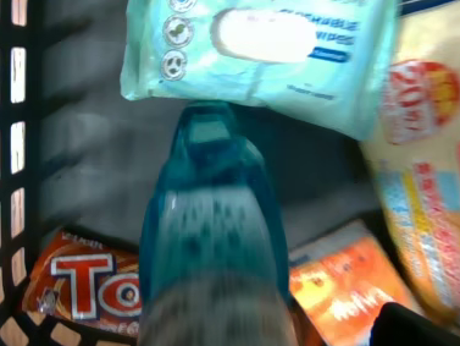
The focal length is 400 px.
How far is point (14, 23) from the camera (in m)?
0.175
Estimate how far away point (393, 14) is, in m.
0.170
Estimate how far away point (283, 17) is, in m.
0.170
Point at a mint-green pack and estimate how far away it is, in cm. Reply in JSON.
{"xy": [255, 34], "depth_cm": 17.3}
